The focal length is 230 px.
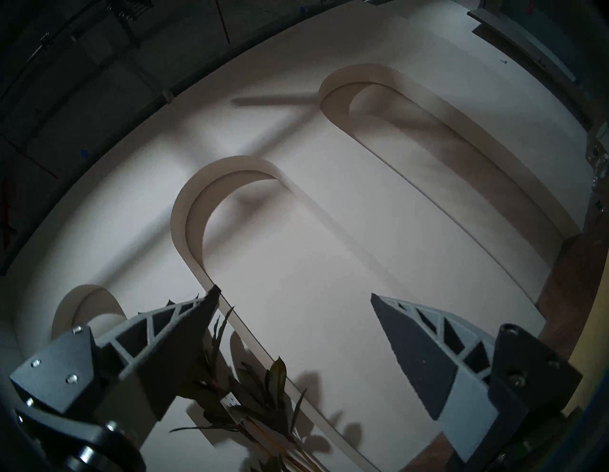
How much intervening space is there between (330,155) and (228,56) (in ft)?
4.764

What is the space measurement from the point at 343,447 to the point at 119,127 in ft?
8.958

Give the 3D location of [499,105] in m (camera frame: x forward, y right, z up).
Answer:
(1.495, 1.593, 1.025)

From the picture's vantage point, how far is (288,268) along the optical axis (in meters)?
1.430

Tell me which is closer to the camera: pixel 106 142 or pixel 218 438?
pixel 218 438

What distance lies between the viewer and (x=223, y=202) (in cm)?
160.2

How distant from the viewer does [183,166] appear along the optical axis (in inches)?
58.83

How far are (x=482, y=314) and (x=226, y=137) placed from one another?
1.888 metres

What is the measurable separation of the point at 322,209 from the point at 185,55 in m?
2.319

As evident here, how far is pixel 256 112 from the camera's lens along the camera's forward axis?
159.3 cm

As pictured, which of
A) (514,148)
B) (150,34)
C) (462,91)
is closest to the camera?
(514,148)

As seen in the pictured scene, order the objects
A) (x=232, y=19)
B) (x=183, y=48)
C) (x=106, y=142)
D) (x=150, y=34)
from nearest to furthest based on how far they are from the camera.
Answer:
(x=106, y=142) → (x=150, y=34) → (x=183, y=48) → (x=232, y=19)

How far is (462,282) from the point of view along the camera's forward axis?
1150mm

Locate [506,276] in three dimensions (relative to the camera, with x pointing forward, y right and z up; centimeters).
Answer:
(112.7, 116.4, -23.9)

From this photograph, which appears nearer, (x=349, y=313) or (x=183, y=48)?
(x=349, y=313)

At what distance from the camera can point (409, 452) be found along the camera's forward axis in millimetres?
1058

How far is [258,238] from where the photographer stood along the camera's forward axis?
59.12 inches

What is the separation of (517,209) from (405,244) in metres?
1.043

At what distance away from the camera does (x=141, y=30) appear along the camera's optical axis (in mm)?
1732

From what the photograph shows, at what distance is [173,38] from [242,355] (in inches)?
116.76

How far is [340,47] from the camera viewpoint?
5.819 feet

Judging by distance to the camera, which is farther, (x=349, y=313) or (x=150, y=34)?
(x=150, y=34)

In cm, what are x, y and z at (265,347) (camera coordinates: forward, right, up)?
(130.8, -19.9, -65.8)
